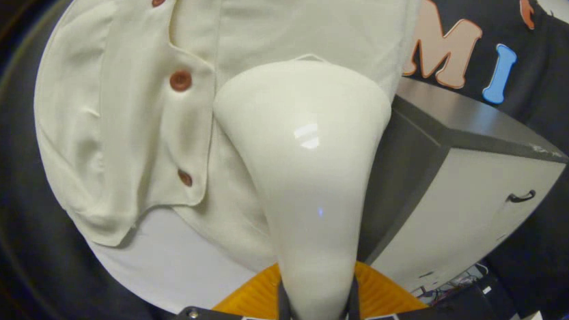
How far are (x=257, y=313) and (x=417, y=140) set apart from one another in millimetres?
157

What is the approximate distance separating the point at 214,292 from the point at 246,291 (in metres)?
0.139

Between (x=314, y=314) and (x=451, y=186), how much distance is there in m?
0.149

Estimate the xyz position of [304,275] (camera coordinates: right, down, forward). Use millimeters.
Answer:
(8, 63, 92)

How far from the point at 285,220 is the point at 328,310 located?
0.060 meters

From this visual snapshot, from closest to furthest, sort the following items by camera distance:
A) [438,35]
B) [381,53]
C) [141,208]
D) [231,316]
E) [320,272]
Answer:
1. [231,316]
2. [320,272]
3. [381,53]
4. [141,208]
5. [438,35]

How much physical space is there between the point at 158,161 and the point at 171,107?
0.163 ft

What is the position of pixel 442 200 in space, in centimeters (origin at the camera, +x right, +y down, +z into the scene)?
(13.1, 3.9, 14.8)

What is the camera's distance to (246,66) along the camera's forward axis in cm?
12.5

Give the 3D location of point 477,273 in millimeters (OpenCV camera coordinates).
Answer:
(998, 715, 667)

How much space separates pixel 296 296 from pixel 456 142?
0.470 ft

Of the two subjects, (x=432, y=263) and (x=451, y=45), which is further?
(x=451, y=45)

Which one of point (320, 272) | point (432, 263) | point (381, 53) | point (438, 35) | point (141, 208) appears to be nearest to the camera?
point (320, 272)

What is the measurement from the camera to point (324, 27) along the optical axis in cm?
11.3

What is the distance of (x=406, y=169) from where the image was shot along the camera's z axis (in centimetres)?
15.1

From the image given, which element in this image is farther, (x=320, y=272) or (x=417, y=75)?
(x=417, y=75)

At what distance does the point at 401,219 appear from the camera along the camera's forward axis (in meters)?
0.162

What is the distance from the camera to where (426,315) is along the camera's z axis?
4.9cm

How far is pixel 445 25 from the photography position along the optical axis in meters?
0.362

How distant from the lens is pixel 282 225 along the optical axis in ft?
0.332

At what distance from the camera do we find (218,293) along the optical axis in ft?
0.620

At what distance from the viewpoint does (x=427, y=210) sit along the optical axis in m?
0.154

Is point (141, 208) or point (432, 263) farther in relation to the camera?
point (432, 263)
